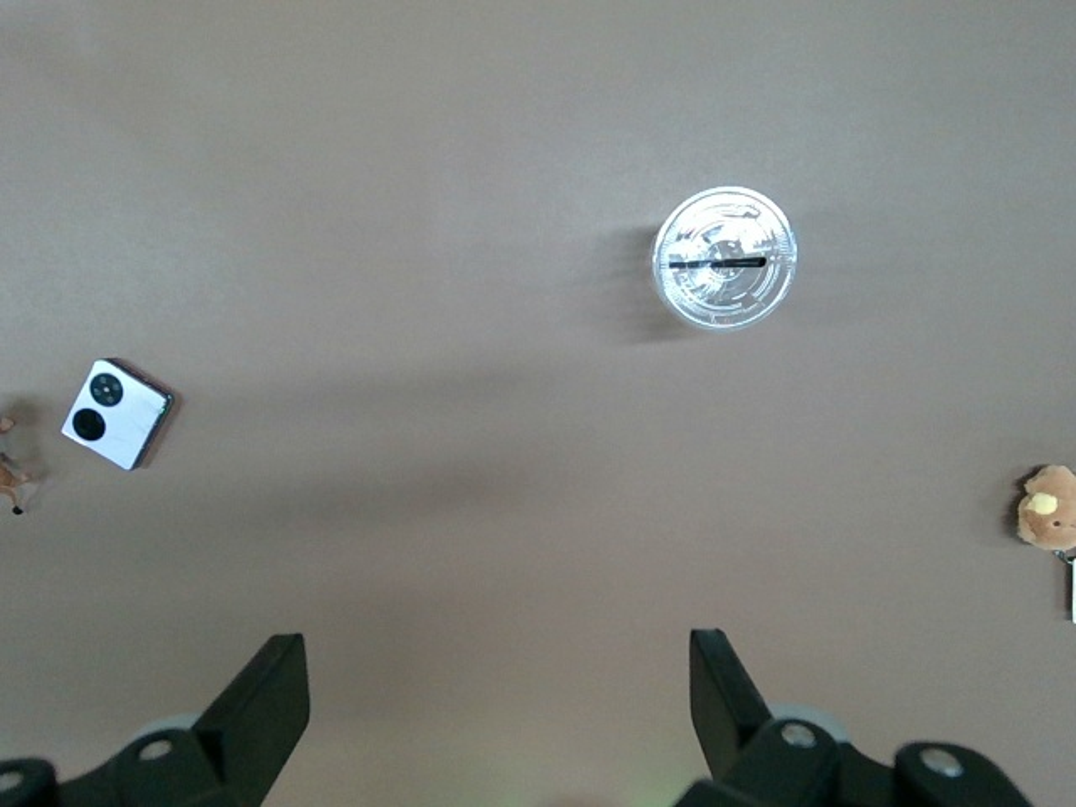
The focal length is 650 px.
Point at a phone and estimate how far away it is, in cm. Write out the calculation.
Position in the image: (121, 407)
Endpoints: (79, 391), (157, 434)
Apparent size = √((157 − 79)² + (434 − 391)²) = 89 px
True size ≈ 7.9 cm
Distance from the camera = focal length × true size / apparent size = 650 × 7.9 / 89 = 57.7 cm
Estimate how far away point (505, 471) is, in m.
0.622
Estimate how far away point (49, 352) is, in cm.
61.3
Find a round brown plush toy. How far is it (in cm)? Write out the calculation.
Position in the image: (1048, 508)
Endpoints: (1047, 466), (1047, 548)
Apparent size = 548 − 466 = 82 px
True size ≈ 7.6 cm
Distance from the camera = focal length × true size / apparent size = 650 × 7.6 / 82 = 60.2 cm
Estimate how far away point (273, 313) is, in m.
0.600
